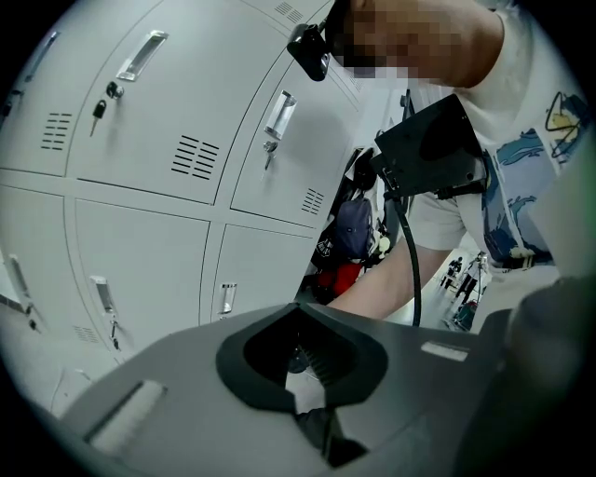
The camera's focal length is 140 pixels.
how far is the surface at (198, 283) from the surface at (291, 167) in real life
Best guess: 31.5 cm.
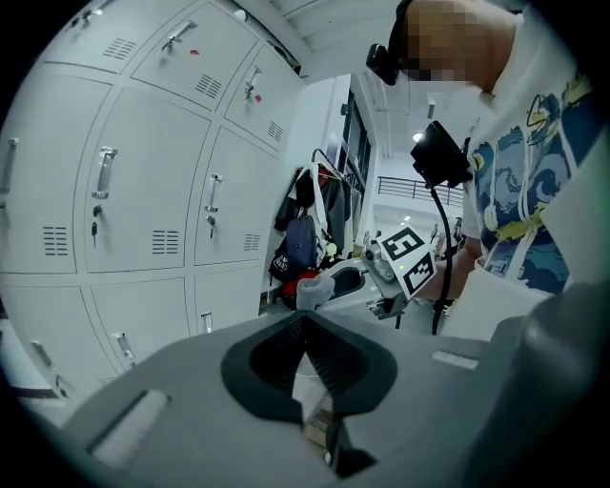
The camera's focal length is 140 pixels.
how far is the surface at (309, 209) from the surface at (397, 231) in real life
Best guess: 90.8 cm.
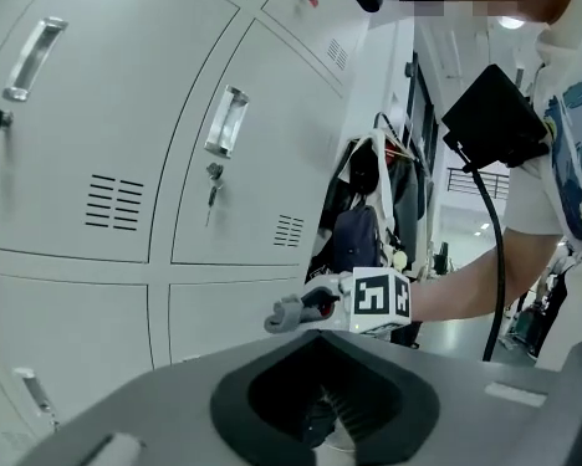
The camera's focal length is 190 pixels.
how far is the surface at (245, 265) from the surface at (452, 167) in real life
Best guess: 530.1 cm.
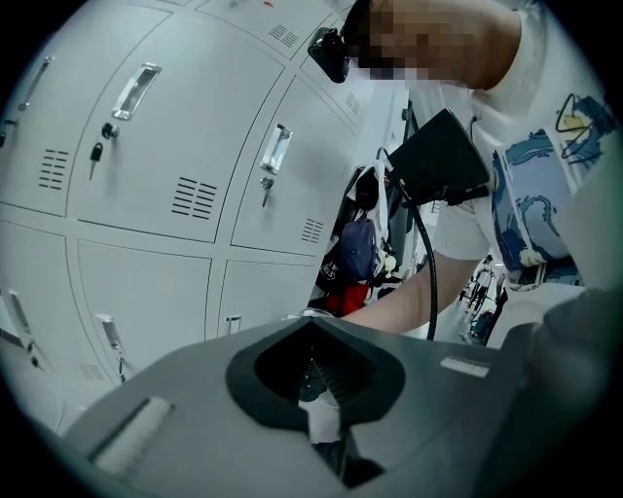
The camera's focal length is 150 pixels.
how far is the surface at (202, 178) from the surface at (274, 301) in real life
Best guess: 32.1 cm.
